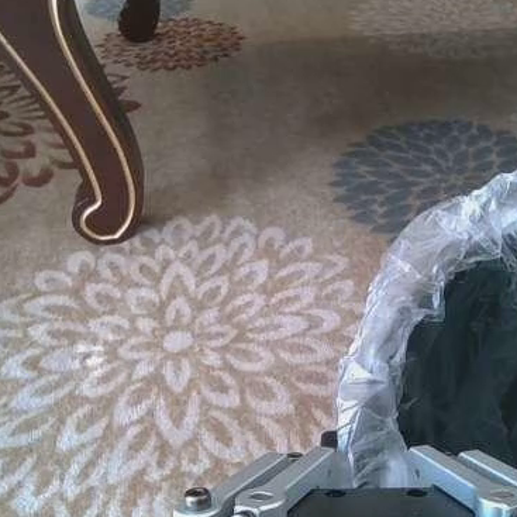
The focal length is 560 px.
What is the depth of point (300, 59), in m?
1.142
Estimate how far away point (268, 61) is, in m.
1.133
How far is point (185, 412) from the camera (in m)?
0.546
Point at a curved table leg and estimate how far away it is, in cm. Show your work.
Pixel: (140, 16)
Endpoints: (123, 8), (158, 12)
Size in pixels = sqrt((158 - 123)^2 + (12 - 8)^2) = 35 px
True size: about 7.1 cm
Depth = focal length * true size / size in pixels = 560 * 7.1 / 35 = 113.6 cm
